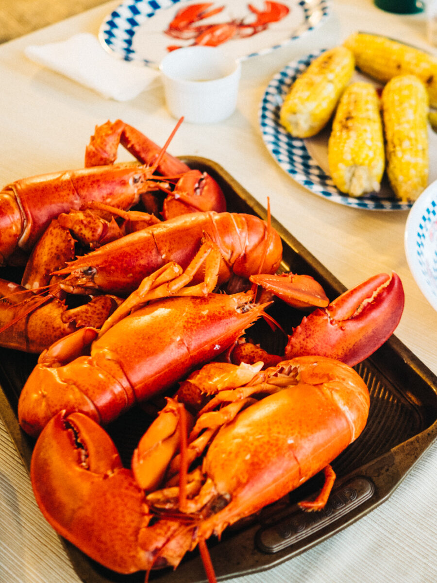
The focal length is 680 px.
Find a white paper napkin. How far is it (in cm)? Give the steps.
Location: (93, 66)
Endpoints: (26, 46), (148, 85)
Size in the image = sqrt((148 - 26)**2 + (85 - 46)**2) = 128 px
True size ~ 14.0 cm
Depth = focal length * true size / size in the image = 680 * 14.0 / 128 = 74.4 cm
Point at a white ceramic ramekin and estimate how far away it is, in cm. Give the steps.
Location: (200, 84)
Endpoints: (166, 55), (233, 111)
Size in the image = sqrt((233 - 166)**2 + (111 - 55)**2) = 87 px
True size ~ 9.0 cm
Depth = focal length * true size / size in the image = 680 * 9.0 / 87 = 70.3 cm
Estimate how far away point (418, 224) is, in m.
0.53
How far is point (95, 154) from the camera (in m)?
0.59
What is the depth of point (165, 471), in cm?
42.7
